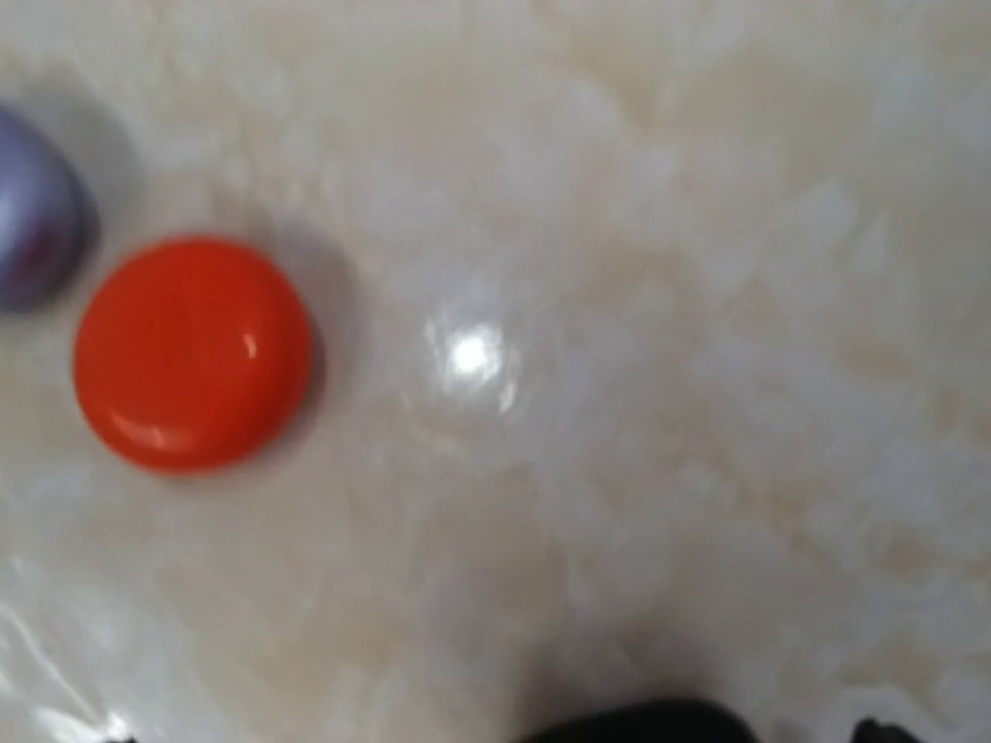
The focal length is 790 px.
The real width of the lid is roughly 5 centimeters.
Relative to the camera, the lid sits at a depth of 14 centimeters.
